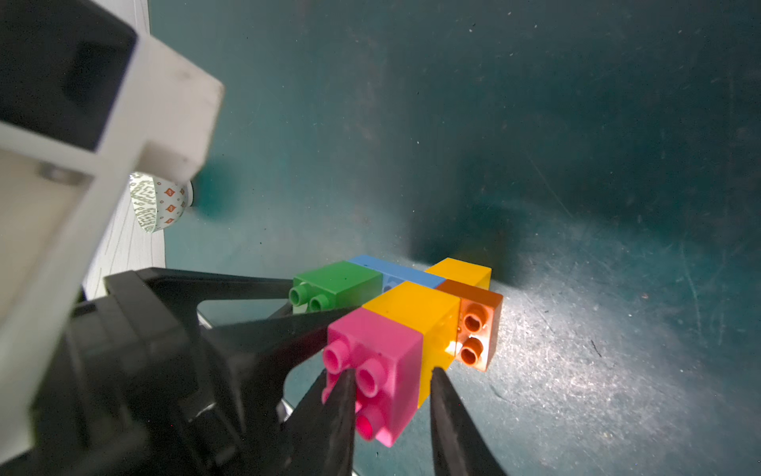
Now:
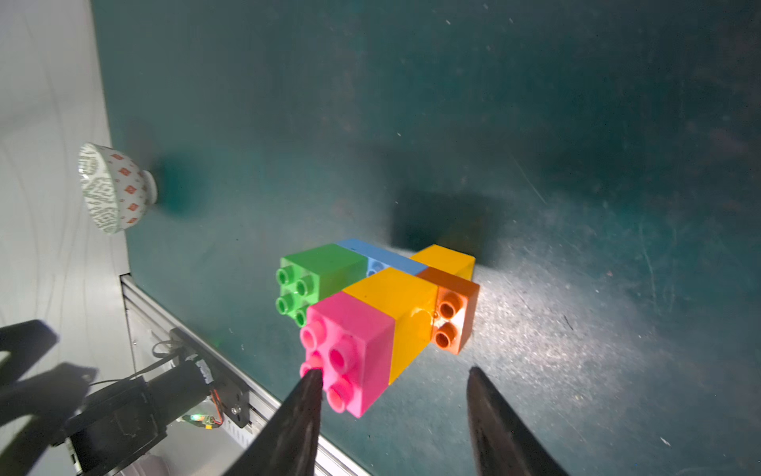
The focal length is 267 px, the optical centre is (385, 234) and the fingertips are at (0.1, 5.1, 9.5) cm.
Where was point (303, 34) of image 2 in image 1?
[329, 44]
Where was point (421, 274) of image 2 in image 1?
[440, 287]
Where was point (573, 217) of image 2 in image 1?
[603, 233]
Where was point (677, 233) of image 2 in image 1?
[727, 254]
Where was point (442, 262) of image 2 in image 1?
[460, 274]
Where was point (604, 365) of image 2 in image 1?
[638, 400]
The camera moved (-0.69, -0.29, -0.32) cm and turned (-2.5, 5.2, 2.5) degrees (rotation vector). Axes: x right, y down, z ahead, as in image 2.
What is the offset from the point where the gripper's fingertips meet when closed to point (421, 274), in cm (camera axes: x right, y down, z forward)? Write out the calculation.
In image 1: (440, 287)
Lens distortion: small
Without the rotation = (440, 287) rotated by (2.5, -5.2, -2.5) degrees = (417, 272)
Disparity in x = 417 - 421 = -4 px, too small to triangulate
Depth: about 14.9 cm
Right of the camera = (x - centre x) * depth / focal length = (421 - 385) * 14.9 / 267 = 2.0 cm
Down from the camera = (y - centre y) * depth / focal length = (274 - 234) * 14.9 / 267 = 2.2 cm
Offset = (right, down, depth) - fingertips = (2.0, 2.2, 14.9) - (0.1, 5.1, 9.5) = (1.9, -2.9, 5.4) cm
Between the fingers? no
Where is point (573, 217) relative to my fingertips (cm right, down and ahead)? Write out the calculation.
In image 1: (603, 233)
Lens distortion: small
Without the rotation = (603, 233) rotated by (2.5, -5.2, -2.5) degrees = (565, 213)
Disparity in x = 565 - 573 = -8 px, too small to triangulate
Depth: about 15.6 cm
Right of the camera = (x - centre x) * depth / focal length = (573 - 385) * 15.6 / 267 = 11.0 cm
Down from the camera = (y - centre y) * depth / focal length = (217 - 234) * 15.6 / 267 = -1.0 cm
Offset = (right, down, depth) - fingertips = (11.0, -1.0, 15.6) - (0.1, 5.1, 9.5) = (10.9, -6.1, 6.1) cm
Between the fingers? no
